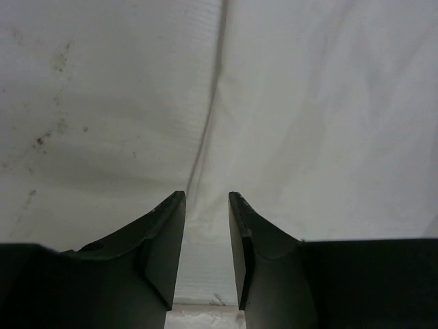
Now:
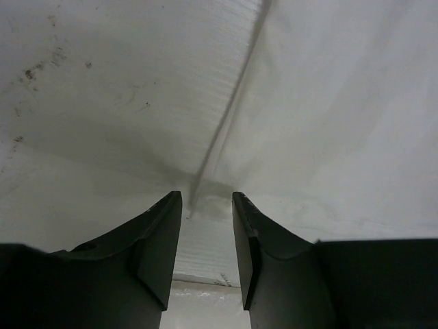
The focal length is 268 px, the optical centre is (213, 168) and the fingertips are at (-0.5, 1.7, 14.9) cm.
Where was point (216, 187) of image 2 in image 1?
[198, 215]
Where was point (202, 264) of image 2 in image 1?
[196, 286]
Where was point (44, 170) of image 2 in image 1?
[53, 216]
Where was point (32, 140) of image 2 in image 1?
[43, 192]
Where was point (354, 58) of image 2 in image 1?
[296, 100]
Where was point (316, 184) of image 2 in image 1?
[283, 203]
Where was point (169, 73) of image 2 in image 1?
[149, 128]
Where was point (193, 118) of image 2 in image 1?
[172, 161]
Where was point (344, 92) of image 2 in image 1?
[293, 127]
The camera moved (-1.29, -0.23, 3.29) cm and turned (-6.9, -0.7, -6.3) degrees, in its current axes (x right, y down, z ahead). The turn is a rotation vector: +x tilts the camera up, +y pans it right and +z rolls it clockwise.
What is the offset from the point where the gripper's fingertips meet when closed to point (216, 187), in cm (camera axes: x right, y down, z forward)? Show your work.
Match in image 1: (198, 215)
Lens distortion: small
With the camera's turn undone = (198, 215) rotated by (6.9, 0.7, 6.3) degrees = (198, 181)
Shift in x = 198 − 216 = -18 px
Pixels from centre = 198 − 213 = -15 px
Depth = (focal length × move right − pixels from centre × move ahead) ÷ shift = (268 × (-1.29) − (-15) × 3.29) ÷ (-18) = (-345.72 − (-49.35)) ÷ (-18) = -296.37 ÷ (-18) = 16.5 cm
Right of the camera = (x − centre x) × depth ÷ focal length = (216 − 213) × 16.5 ÷ 268 = 0.2 cm
Down from the camera = (y − centre y) × depth ÷ focal length = (187 − 168) × 16.5 ÷ 268 = 1.2 cm
Offset = (right, down, depth) − fingertips = (0.2, 1.2, 16.5) − (-0.5, 1.7, 14.9) = (0.7, -0.5, 1.6) cm
Between the fingers? maybe
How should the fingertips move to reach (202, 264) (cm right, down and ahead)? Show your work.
Match in image 1: (196, 286)
Lens distortion: small
With the camera's turn undone = (196, 286) rotated by (6.9, 0.7, 6.3) degrees = (189, 247)
Shift in y = 247 − 264 = -17 px
Pixels from centre = 247 − 168 = 79 px
Depth = (focal length × move down − pixels from centre × move ahead) ÷ shift = (268 × (-0.23) − 79 × 3.29) ÷ (-17) = (-61.64 − 259.91) ÷ (-17) = -321.55 ÷ (-17) = 18.9 cm
Right of the camera = (x − centre x) × depth ÷ focal length = (202 − 213) × 18.9 ÷ 268 = -0.8 cm
Down from the camera = (y − centre y) × depth ÷ focal length = (264 − 168) × 18.9 ÷ 268 = 6.8 cm
Offset = (right, down, depth) − fingertips = (-0.8, 6.8, 18.9) − (-0.5, 1.7, 14.9) = (-0.3, 5.1, 4.0) cm
Between the fingers? no
